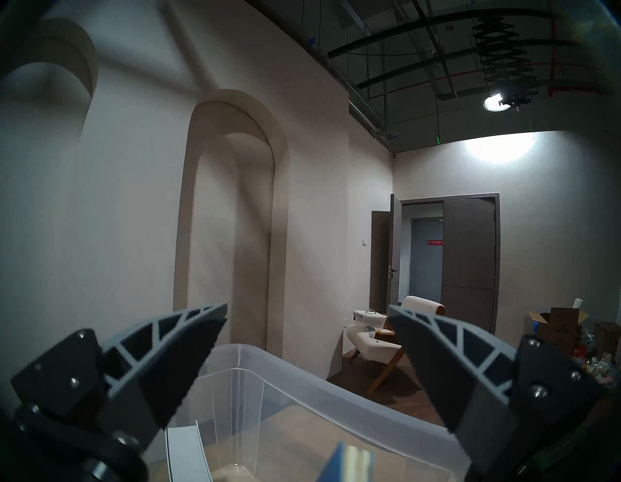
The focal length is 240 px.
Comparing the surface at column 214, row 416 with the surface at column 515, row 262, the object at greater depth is the surface at column 515, row 262.
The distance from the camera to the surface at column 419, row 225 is 5.34 m.
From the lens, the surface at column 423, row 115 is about 4.66 m away.
